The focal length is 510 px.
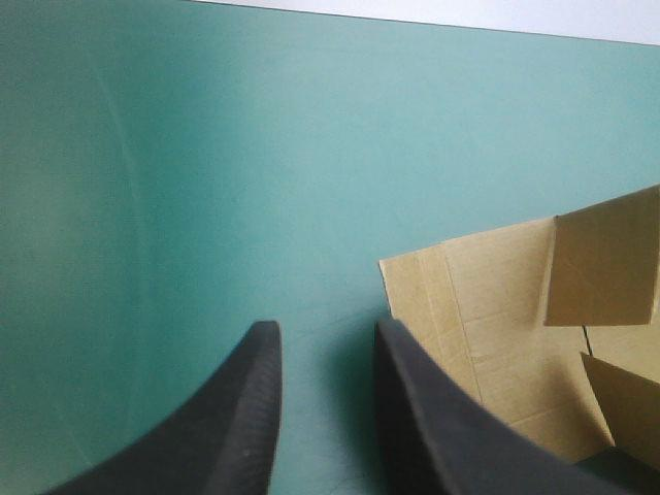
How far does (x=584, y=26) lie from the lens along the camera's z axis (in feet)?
1.921

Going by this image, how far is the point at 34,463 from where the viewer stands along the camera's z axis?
31.8 centimetres

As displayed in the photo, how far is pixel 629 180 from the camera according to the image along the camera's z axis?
1.627ft

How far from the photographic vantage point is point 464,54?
54.4 centimetres

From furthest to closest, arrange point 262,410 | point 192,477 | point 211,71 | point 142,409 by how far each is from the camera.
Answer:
point 211,71
point 142,409
point 262,410
point 192,477

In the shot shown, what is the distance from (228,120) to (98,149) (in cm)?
11.1

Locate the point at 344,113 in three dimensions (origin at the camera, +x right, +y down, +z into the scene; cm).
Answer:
(1.8, -10.3, 48.4)

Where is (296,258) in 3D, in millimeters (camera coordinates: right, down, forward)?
(-23, 29, 408)

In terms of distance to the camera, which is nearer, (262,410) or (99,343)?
(262,410)

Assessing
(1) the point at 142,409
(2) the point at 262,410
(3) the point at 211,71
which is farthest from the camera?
(3) the point at 211,71

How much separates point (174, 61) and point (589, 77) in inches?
16.96

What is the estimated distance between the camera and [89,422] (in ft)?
1.092

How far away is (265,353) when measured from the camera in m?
0.098

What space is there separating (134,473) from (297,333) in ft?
1.058

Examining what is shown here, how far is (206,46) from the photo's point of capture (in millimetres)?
496

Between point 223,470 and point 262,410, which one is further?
point 262,410

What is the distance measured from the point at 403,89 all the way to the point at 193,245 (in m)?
0.260

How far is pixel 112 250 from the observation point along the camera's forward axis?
0.388 meters

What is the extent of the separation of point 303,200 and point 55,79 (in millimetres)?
244

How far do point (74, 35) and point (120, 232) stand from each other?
213 mm

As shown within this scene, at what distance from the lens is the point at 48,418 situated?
0.331 m

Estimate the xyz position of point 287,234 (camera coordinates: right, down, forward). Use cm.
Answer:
(-3.2, 1.0, 41.6)

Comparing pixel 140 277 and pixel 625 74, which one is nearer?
pixel 140 277
